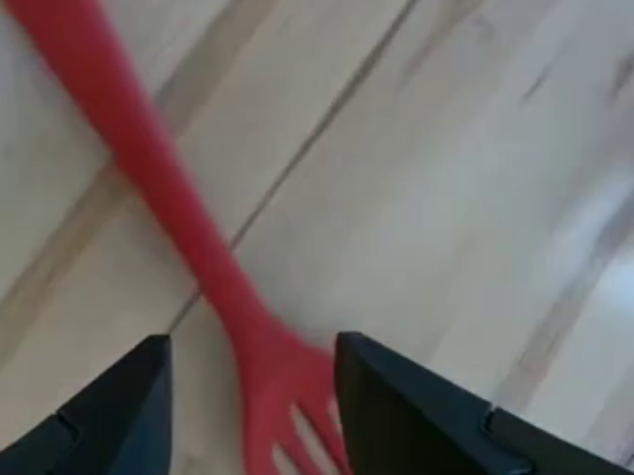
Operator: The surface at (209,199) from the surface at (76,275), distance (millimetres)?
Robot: 43 millimetres
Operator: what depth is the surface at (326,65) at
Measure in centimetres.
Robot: 18.8 centimetres
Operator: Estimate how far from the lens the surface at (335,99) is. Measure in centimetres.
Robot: 19.1 centimetres
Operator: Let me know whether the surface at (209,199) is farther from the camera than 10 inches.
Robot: nope
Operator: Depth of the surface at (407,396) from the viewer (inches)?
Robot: 3.3 inches
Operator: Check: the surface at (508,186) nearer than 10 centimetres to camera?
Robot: nope
